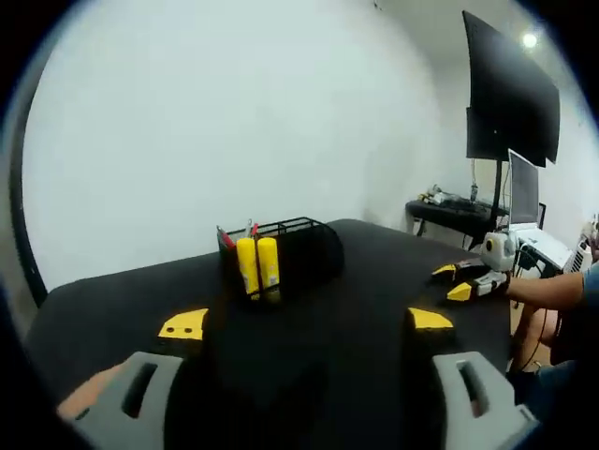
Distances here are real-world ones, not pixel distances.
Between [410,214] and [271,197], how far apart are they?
106.9cm

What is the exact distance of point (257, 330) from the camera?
258mm

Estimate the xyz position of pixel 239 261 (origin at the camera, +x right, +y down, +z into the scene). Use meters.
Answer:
(-0.107, 0.060, 0.311)

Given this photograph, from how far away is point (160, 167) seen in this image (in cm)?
37.9

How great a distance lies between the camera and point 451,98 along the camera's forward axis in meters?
1.347

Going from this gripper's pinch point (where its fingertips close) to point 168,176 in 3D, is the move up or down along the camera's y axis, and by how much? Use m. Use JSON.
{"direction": "up", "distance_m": 0.170}

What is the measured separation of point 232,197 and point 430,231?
145.9cm

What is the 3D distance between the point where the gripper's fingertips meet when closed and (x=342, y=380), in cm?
14.9

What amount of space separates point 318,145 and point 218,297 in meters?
0.586

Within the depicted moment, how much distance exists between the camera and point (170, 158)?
1.282ft

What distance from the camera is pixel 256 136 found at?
527 millimetres

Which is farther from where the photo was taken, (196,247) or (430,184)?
(430,184)

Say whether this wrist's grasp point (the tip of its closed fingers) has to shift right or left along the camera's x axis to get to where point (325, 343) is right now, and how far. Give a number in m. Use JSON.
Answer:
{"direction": "right", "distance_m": 0.032}

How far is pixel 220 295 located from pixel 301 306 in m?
0.154

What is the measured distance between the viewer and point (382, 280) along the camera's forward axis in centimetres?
38.6

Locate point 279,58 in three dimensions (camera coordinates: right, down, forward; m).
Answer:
(-0.082, -0.547, 0.479)

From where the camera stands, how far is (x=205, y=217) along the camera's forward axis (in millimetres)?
495

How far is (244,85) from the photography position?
0.451 m

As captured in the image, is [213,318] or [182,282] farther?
[182,282]

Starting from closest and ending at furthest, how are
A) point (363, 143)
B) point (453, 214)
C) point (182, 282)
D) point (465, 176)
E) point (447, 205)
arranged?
point (182, 282) → point (363, 143) → point (453, 214) → point (447, 205) → point (465, 176)

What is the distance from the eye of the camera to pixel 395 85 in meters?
0.885

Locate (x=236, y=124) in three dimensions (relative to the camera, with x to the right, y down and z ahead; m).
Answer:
(-0.189, -0.278, 0.477)

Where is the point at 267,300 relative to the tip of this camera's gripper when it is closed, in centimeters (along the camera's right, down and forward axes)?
(-6.2, 8.2, 20.1)

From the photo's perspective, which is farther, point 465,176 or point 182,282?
point 465,176

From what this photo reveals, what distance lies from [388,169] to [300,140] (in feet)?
1.952

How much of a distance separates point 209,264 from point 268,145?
378mm

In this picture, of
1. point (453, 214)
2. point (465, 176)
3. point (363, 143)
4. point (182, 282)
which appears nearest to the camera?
point (182, 282)
